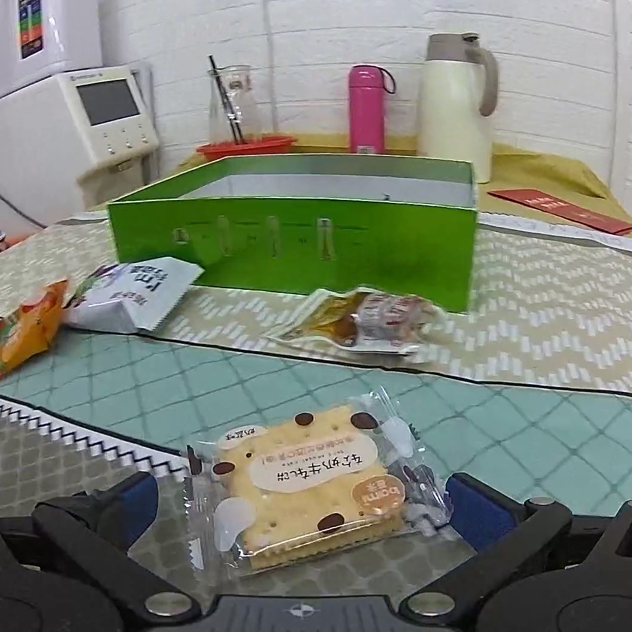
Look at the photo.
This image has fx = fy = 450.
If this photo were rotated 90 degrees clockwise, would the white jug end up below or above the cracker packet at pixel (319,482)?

below

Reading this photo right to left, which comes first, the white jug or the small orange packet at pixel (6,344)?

the white jug

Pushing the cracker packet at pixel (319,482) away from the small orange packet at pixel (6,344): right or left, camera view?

right

